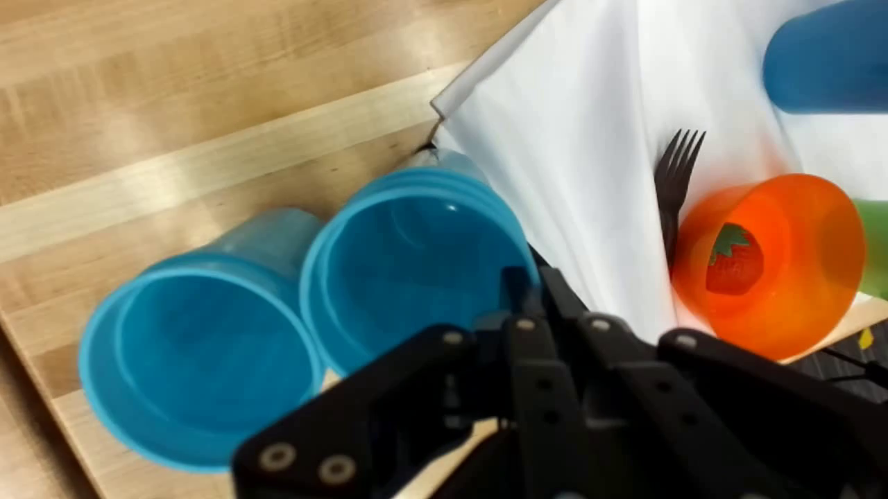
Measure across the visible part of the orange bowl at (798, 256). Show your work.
Real span ≈ 12.1 cm
Edges: (682, 221), (856, 294)
Span in pixels = √((856 − 682)² + (294 − 221)²) = 189 px
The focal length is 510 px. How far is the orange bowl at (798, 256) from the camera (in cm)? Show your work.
Depth = focal length × real span ÷ span in pixels = 510 × 12.1 ÷ 189 = 32.7 cm
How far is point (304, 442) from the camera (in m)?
0.085
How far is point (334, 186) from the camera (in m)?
0.292
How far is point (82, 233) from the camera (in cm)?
26.7
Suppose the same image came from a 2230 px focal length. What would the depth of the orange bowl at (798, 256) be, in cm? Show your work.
Depth = focal length × real span ÷ span in pixels = 2230 × 12.1 ÷ 189 = 142.8 cm
